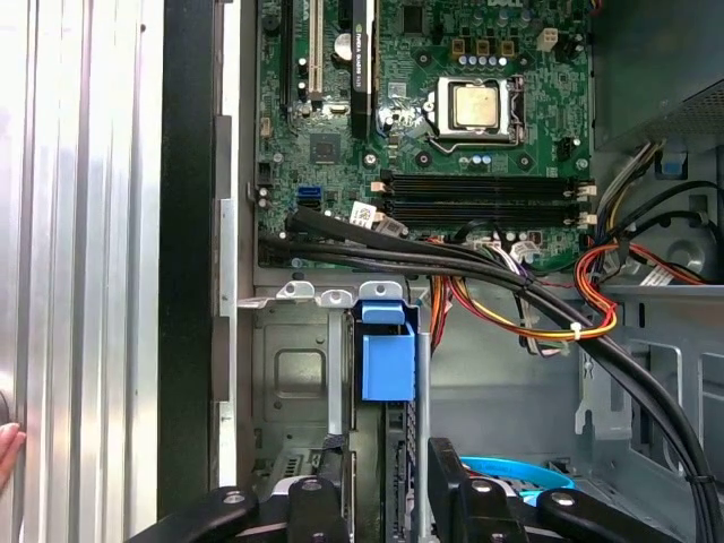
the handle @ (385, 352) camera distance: 18.0 centimeters
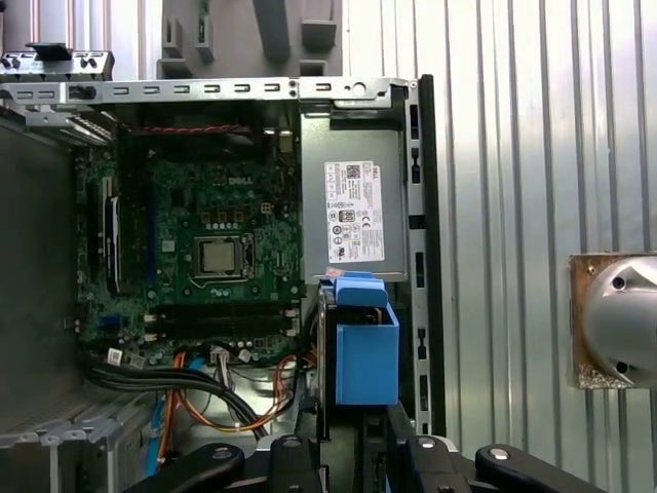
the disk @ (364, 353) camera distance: 12.9 centimeters
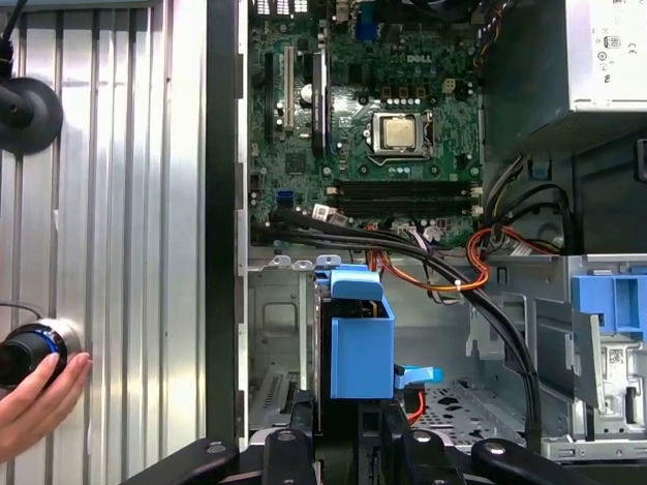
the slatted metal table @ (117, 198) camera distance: 43.9 centimeters
